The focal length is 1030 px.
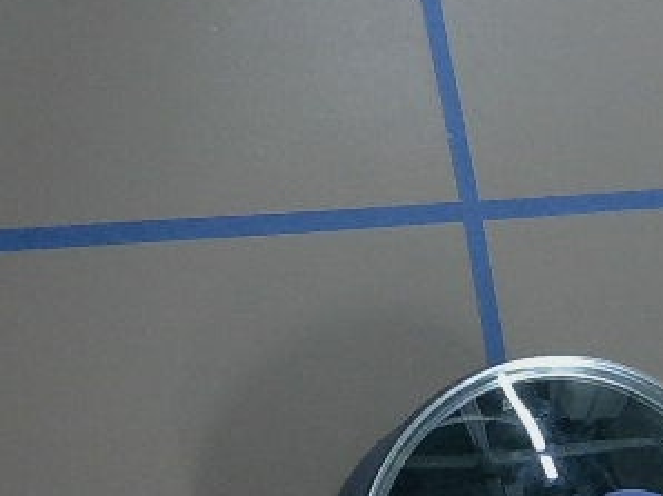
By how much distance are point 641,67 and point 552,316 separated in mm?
150

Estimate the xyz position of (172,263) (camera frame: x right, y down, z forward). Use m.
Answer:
(-0.070, 0.007, 0.467)

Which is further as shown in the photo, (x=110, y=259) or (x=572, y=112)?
(x=572, y=112)

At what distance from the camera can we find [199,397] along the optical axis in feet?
1.482

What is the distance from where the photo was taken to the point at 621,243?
1.704 ft

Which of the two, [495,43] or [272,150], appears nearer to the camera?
[272,150]

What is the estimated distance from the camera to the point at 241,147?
1.607 ft

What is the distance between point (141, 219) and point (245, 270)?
51 mm

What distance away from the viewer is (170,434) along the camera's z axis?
44.5 centimetres

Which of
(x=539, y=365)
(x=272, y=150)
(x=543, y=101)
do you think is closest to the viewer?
(x=539, y=365)

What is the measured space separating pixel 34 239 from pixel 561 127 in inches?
10.31

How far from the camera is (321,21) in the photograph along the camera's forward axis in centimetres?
51.7

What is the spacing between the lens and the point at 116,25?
494 mm

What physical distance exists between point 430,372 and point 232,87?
162 mm

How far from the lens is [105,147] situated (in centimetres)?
47.6

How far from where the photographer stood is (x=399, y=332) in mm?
480

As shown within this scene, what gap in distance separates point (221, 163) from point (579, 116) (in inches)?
7.35

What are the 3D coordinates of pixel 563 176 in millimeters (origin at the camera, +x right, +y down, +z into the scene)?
(118, -36, 523)

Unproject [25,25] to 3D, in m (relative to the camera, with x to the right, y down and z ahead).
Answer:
(-0.135, -0.098, 0.485)

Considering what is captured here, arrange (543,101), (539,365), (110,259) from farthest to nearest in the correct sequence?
(543,101)
(110,259)
(539,365)

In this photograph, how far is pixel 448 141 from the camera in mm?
514

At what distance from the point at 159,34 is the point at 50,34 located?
0.048 meters

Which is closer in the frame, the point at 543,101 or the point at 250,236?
the point at 250,236
